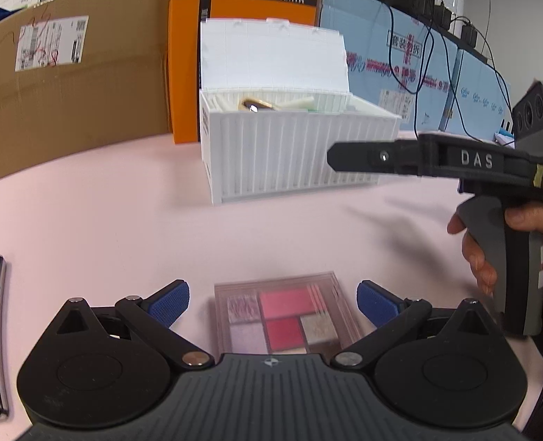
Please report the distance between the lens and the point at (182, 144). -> It's roughly 37.6 cm from the lens.
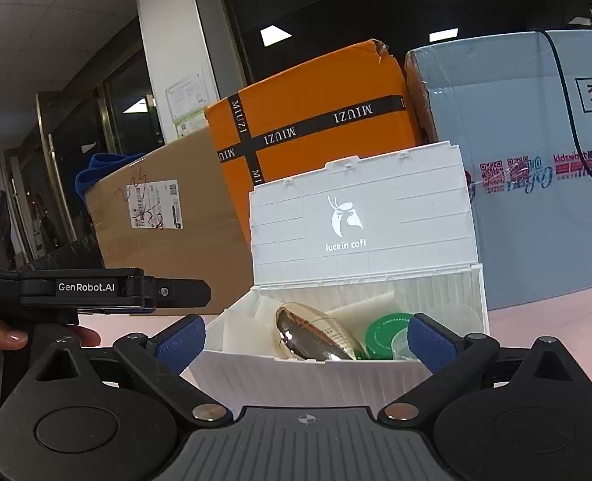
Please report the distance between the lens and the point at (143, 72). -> It's roughly 249.8 cm from the lens.
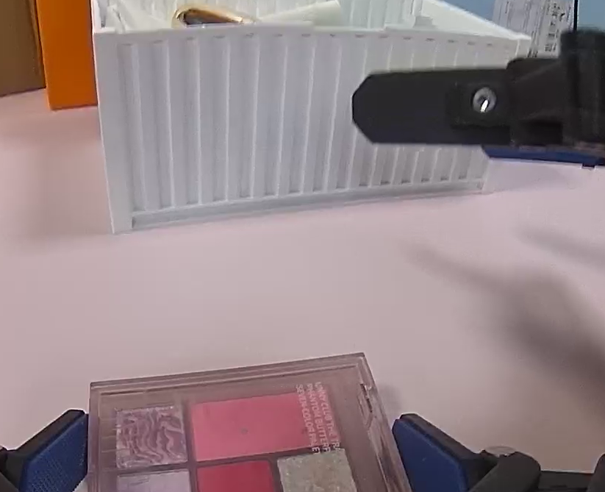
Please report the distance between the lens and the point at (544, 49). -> It's roughly 54.3 cm from the lens.
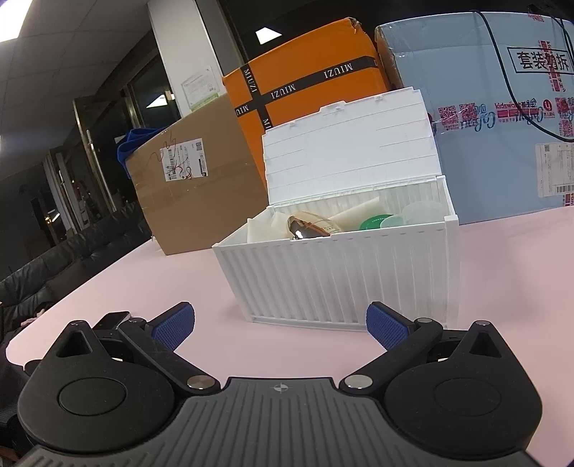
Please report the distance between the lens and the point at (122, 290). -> It's roughly 55.1 cm from the lens.
